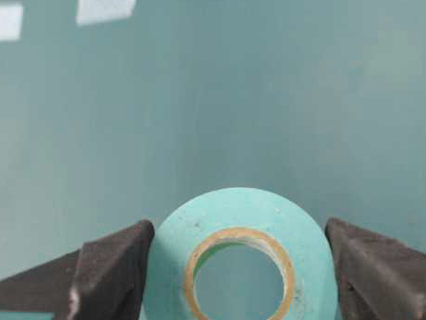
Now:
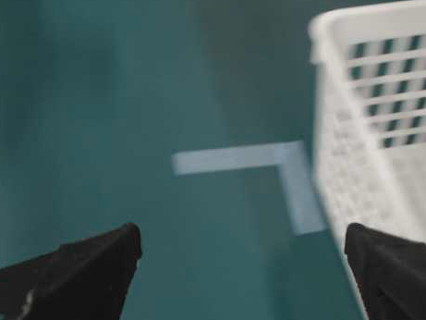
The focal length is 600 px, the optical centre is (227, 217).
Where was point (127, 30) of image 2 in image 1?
out of view
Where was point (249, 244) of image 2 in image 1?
out of view
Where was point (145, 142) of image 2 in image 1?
out of view
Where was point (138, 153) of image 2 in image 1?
out of view
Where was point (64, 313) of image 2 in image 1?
on the gripper
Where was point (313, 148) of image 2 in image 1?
out of view
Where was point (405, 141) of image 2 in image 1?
out of view
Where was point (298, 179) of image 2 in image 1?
out of view
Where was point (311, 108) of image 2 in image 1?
out of view
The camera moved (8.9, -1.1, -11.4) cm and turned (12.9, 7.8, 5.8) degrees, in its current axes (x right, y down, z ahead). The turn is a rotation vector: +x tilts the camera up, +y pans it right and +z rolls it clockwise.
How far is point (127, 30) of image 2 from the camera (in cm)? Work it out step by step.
Same point in image 1: out of view, so can't triangulate
Depth by eye ≈ 47.1 cm
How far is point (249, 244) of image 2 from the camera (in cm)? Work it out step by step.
Same point in image 1: out of view, so can't triangulate
Depth by eye ≈ 36.9 cm
